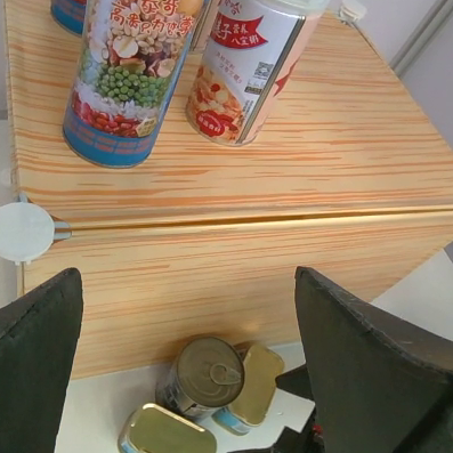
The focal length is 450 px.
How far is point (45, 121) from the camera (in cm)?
30.3
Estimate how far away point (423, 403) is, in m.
0.069
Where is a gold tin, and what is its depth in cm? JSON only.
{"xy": [159, 438], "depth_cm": 46.1}
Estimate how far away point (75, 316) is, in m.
0.141
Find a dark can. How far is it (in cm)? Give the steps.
Position in the image: (204, 379)
Edge pixels: (179, 415), (230, 346)
Size in pixels = √((230 - 179)² + (415 - 346)²) = 86 px
Actual size ≈ 9.1 cm
Distance = focal length × actual size / size in pixels = 450 × 9.1 / 86 = 47.6 cm
